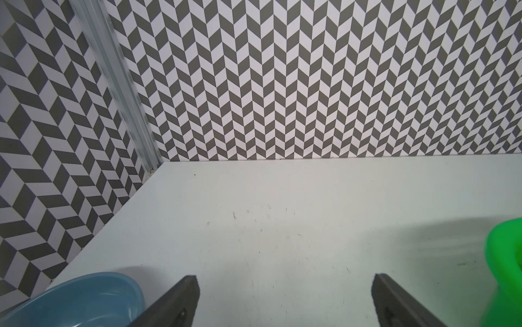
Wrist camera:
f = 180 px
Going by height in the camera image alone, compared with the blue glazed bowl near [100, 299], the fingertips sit higher.
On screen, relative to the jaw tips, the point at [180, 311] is lower.
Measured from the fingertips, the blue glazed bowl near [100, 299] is 24.5 centimeters away.
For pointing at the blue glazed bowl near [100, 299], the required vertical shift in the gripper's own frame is down.
